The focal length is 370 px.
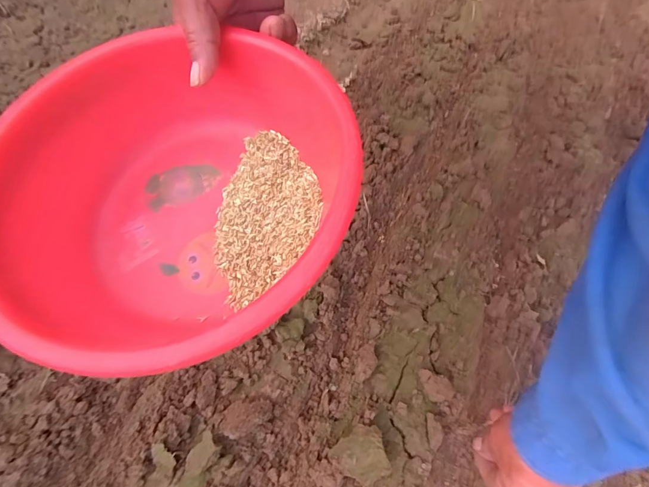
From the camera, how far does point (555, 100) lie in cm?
82.1

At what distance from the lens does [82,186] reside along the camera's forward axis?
0.983 ft

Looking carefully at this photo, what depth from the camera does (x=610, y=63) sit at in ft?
3.134

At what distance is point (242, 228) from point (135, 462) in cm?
29.5

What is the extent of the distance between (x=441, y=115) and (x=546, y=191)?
0.894 feet

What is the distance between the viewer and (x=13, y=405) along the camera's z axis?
441 millimetres

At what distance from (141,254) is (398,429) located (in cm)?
34.3

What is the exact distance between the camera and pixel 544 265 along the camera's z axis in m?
0.573

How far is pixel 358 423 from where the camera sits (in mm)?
432

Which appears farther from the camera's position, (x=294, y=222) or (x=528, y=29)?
(x=528, y=29)

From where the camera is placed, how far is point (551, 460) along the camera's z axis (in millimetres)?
301

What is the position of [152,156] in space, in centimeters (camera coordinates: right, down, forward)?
(-15.7, -8.0, 33.5)

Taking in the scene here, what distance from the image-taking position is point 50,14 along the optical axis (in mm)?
1084

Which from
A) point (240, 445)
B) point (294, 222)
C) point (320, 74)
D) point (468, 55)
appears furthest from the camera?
point (468, 55)

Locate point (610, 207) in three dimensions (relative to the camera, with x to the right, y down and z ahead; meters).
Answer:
(0.176, -0.023, 0.229)

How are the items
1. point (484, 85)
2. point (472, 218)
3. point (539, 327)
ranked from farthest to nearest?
point (484, 85) > point (472, 218) > point (539, 327)

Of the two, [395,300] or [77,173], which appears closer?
[77,173]

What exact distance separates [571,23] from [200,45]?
123.6cm

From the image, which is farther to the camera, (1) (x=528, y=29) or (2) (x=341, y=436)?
(1) (x=528, y=29)

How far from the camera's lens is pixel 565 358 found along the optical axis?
270 mm

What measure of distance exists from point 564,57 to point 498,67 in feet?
0.585

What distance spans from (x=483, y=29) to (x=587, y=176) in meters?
0.609

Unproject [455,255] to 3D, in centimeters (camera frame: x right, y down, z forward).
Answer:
(20.5, 1.7, 58.5)
